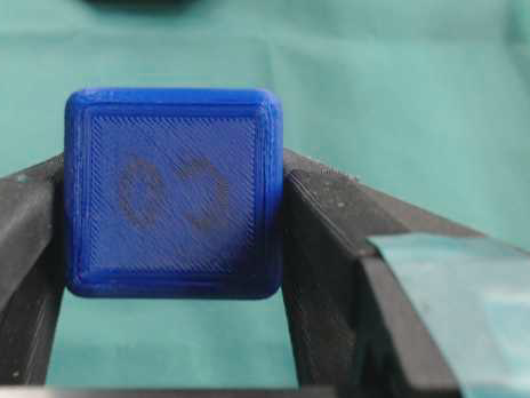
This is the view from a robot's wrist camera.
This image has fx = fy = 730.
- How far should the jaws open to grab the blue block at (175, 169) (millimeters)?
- 42 millimeters
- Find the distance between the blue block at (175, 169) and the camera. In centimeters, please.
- 14.0 centimeters
